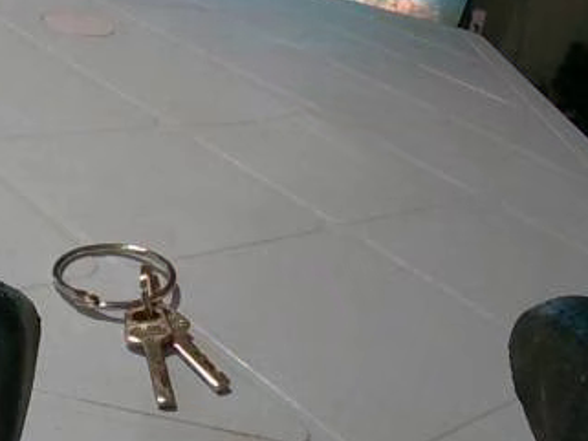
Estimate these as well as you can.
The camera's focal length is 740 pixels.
If you measured straight from the surface at x=321, y=204 to the keys at x=138, y=311 with a ruler, what would you get?
roughly 14.8 cm
depth check: the keys at x=138, y=311 beyond the surface at x=400, y=171?
no
Report the point-to-point distance between the surface at x=400, y=171 and the surface at x=17, y=10.
roughly 29.3 cm
Looking at this photo, what's the depth of the surface at x=17, y=10?
roughly 52.0 cm
Do you think the surface at x=321, y=204 or the surface at x=469, y=141 is closer to the camera?
the surface at x=321, y=204
